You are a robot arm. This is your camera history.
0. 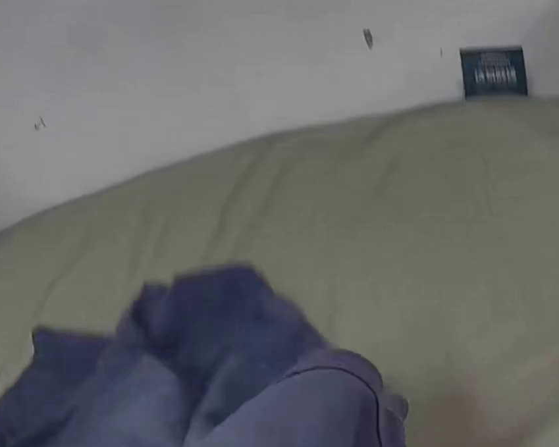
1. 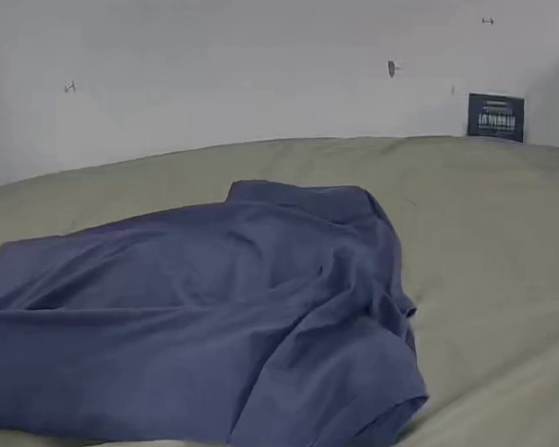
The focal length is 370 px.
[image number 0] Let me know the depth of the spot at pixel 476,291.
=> Looking through the camera, the spot at pixel 476,291 is about 286 mm away.
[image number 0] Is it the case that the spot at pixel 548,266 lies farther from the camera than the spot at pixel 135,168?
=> no
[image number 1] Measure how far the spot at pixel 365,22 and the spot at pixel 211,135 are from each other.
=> Between the spot at pixel 365,22 and the spot at pixel 211,135, the distance is 537 mm.
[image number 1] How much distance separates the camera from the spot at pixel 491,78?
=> The spot at pixel 491,78 lies at roughly 913 mm from the camera.
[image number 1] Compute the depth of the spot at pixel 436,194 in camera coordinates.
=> The image puts the spot at pixel 436,194 at a depth of 527 mm.
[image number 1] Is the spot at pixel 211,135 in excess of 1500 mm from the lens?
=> no
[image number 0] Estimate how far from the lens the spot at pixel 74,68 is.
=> The z-distance from the camera to the spot at pixel 74,68 is 935 mm.
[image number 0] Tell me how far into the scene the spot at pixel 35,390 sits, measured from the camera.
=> The spot at pixel 35,390 has a depth from the camera of 311 mm.
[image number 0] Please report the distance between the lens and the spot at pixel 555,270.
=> The spot at pixel 555,270 is at a depth of 273 mm.
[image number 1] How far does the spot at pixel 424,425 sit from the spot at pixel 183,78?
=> Taking depth into account, the spot at pixel 183,78 and the spot at pixel 424,425 are 1071 mm apart.
